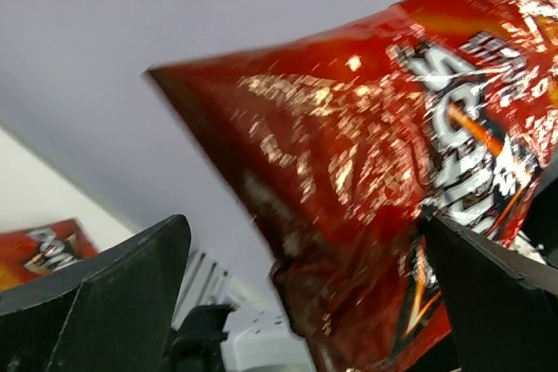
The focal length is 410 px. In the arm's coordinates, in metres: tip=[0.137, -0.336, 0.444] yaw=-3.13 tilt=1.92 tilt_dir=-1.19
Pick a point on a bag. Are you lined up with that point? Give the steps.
Bag: pixel (435, 103)
Where the gripper would land if lowered vertically: (311, 229)
Offset right in the image ≈ -0.001 m
Offset up in the image ≈ 0.009 m
Image right, in the arm's axes = (cos(yaw), sin(yaw)) = (cos(-3.13), sin(-3.13)) = (-1.000, -0.012)
Image up, in the arm's axes = (-sin(yaw), cos(yaw)) = (0.012, -1.000)
Move = offset right * image right + offset up * image up = -0.001 * (-1.000, -0.012) + 0.009 * (0.012, -1.000) = (0.001, -0.009) m
Target = tip + move = (0.137, -0.336) + (0.001, -0.009) = (0.138, -0.345) m
Length of the move = sqrt(0.001^2 + (-0.009)^2) = 0.009 m
Lined up (within 0.02 m)? 0.009 < 0.02, so yes
